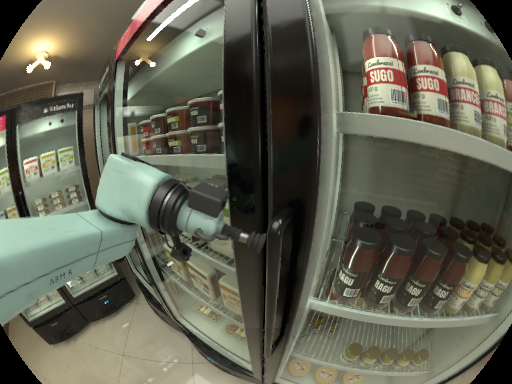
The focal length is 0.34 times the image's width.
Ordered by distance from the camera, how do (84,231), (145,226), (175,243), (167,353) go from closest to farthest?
(84,231)
(145,226)
(175,243)
(167,353)

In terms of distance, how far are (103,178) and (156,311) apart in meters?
1.501

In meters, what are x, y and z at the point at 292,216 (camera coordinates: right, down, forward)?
(0.037, 0.025, 0.170)

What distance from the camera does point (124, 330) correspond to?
2.876ft

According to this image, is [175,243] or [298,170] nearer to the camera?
[298,170]

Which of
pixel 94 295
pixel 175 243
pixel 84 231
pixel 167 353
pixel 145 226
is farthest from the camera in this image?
pixel 94 295

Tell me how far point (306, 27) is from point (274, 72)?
6.2 centimetres

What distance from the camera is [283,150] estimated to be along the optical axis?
0.166 m

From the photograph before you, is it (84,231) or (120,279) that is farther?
(120,279)

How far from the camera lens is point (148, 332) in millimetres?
946

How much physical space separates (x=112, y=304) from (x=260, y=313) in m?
1.770

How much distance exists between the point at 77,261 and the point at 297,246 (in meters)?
0.230

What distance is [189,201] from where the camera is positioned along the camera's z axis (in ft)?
0.552

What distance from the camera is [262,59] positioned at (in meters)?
0.156

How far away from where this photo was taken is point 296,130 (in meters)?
0.153

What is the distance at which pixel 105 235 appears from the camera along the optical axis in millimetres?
131

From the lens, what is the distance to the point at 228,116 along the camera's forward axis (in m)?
0.188

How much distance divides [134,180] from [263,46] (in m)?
0.216

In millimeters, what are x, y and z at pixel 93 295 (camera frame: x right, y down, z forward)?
(-1483, 944, 870)

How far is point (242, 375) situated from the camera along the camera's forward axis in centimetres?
59.3

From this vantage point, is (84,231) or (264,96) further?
(264,96)

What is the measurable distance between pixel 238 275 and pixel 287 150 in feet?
0.700

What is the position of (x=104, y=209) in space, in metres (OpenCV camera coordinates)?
(-0.182, 0.021, 0.152)
